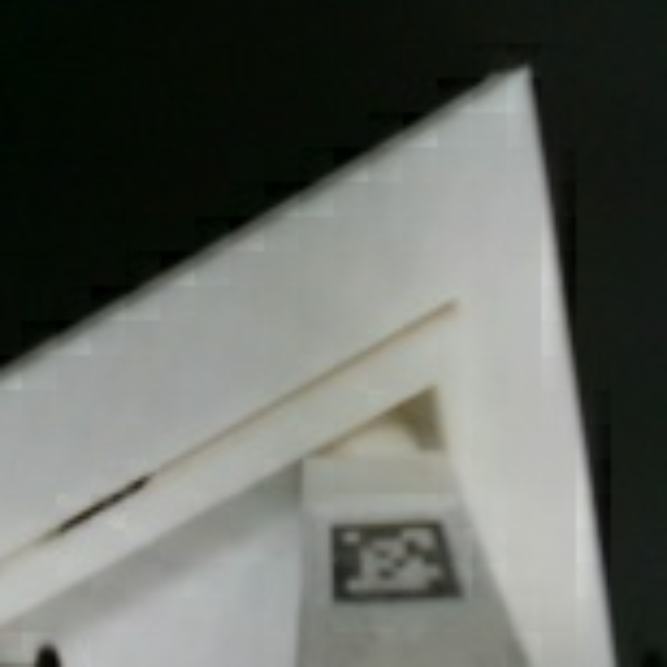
[request] Distance of the surface at (149, 335) from the lens (cm)?
[reply] 13.8 cm
[request] Estimate the camera's range to the surface at (361, 32). In cm, please.
[reply] 15.9 cm
[request] Check whether the distance from the camera to the surface at (62, 448) is below 20 cm. True or false?
[reply] true
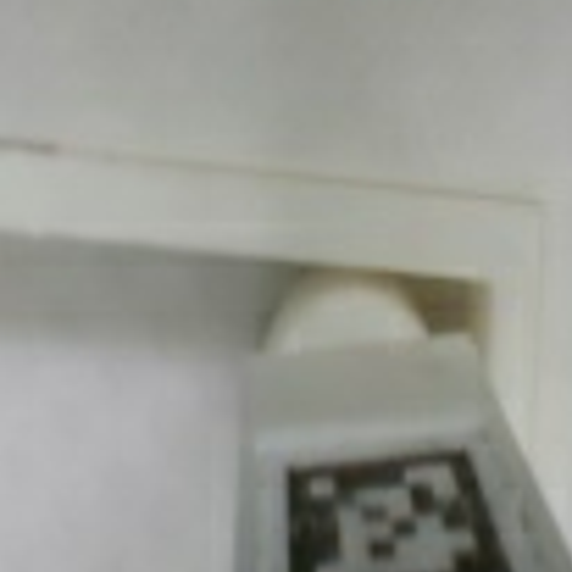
[request] Distance of the surface at (119, 163) from the lens (cm)?
[reply] 12.4 cm
[request] Estimate the camera's range to the surface at (286, 102). In cm, please.
[reply] 12.2 cm
[request] Check whether the distance from the camera to the surface at (86, 291) is below 6.4 cm. True or false?
[reply] false
